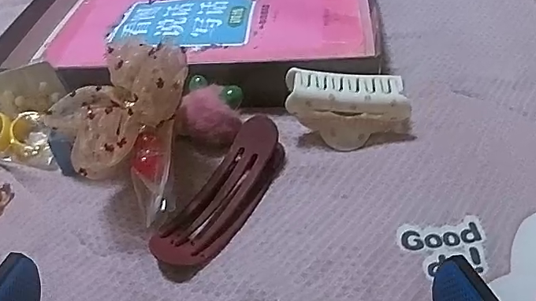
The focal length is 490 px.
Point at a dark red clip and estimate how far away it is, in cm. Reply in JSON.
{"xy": [222, 192], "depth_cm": 27.4}
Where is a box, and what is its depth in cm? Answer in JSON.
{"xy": [366, 6], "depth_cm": 37.7}
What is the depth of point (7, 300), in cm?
9.5
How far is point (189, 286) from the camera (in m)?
0.233
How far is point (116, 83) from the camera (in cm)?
27.6
